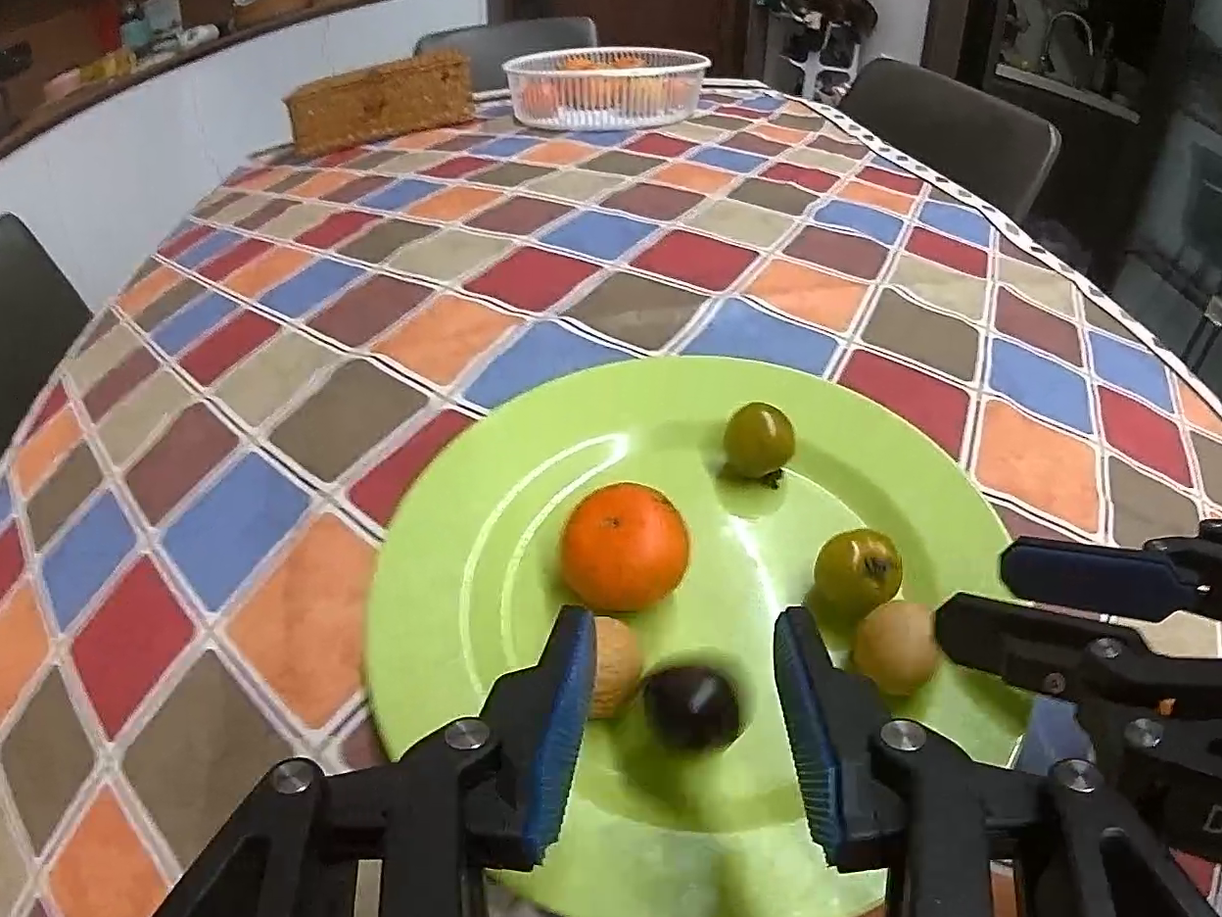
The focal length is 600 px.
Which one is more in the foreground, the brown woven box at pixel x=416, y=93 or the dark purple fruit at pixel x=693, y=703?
The dark purple fruit is nearer the lens.
